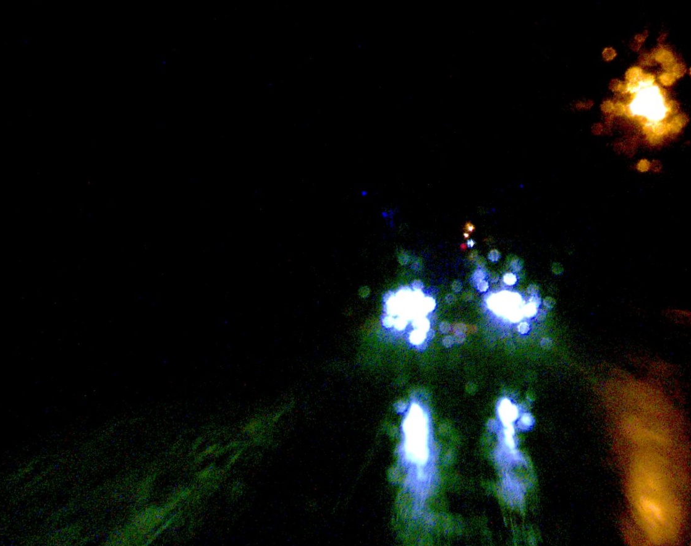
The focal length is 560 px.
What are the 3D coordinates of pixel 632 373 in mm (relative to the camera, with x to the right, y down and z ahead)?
(3944, 1405, 7255)

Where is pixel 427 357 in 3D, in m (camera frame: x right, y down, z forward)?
(1.38, 1.44, 9.59)

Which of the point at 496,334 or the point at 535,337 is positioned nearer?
the point at 496,334

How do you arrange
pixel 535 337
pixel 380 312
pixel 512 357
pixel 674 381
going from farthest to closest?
pixel 380 312
pixel 535 337
pixel 512 357
pixel 674 381

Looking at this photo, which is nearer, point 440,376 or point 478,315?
point 440,376

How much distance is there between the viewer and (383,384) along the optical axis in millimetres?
7831

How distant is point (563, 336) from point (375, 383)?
17.1 feet

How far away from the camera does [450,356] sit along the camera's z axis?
896 centimetres

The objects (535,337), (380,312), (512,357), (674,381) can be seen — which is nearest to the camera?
(674,381)

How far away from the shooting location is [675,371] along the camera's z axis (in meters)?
7.28

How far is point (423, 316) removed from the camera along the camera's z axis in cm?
849

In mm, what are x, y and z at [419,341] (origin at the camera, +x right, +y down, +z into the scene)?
(1077, 1016, 8296)

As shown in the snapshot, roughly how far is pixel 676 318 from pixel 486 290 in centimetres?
758

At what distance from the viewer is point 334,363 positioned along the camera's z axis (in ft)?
30.6

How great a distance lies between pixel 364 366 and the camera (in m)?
9.07

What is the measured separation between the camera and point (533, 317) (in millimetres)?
15274

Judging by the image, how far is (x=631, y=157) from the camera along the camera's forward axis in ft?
62.3

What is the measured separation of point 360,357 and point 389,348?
3.36 feet

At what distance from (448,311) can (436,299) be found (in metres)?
0.26

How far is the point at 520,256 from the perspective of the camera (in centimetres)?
5914

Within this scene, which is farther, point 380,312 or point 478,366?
point 380,312

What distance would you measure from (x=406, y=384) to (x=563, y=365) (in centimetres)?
239

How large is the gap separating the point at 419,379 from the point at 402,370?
2.15 ft
